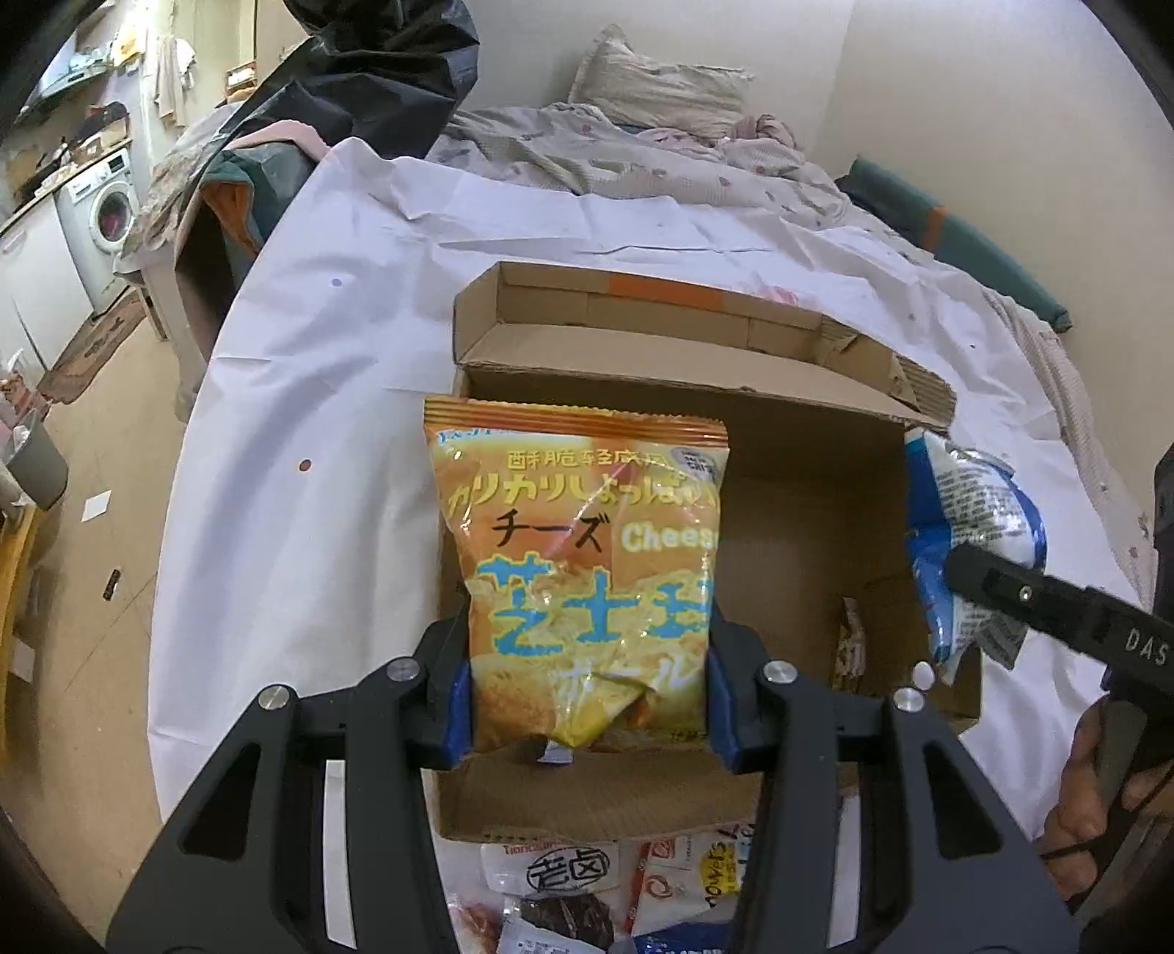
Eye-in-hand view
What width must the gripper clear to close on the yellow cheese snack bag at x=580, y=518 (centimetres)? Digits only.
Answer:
5.2
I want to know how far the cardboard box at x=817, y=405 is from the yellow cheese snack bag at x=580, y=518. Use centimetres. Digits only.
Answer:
15.9
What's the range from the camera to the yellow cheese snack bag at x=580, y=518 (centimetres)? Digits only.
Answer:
9.3
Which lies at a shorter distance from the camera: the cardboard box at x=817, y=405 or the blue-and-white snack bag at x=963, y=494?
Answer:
blue-and-white snack bag
